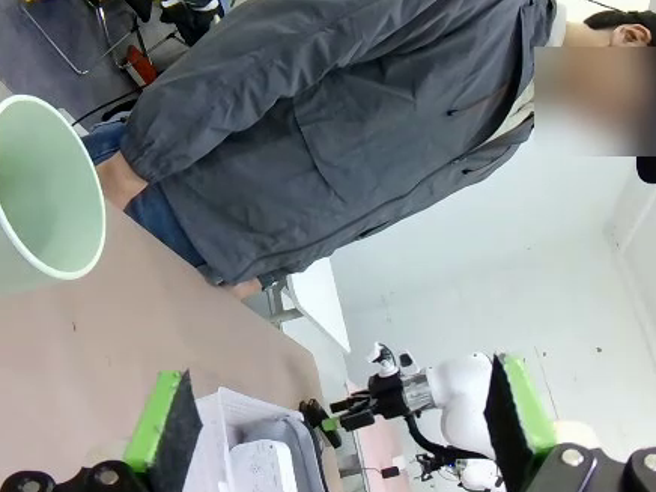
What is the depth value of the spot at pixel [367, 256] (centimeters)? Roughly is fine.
About 368cm from the camera.

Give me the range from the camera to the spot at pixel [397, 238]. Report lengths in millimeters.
Close to 3551mm.

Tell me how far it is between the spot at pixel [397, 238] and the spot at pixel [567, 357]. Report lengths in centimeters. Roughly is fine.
137cm

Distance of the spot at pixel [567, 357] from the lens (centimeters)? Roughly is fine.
The camera is 323cm from the spot at pixel [567, 357].

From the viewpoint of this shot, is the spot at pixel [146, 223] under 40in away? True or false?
True

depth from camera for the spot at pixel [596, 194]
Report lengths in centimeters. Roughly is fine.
Looks like 324cm.

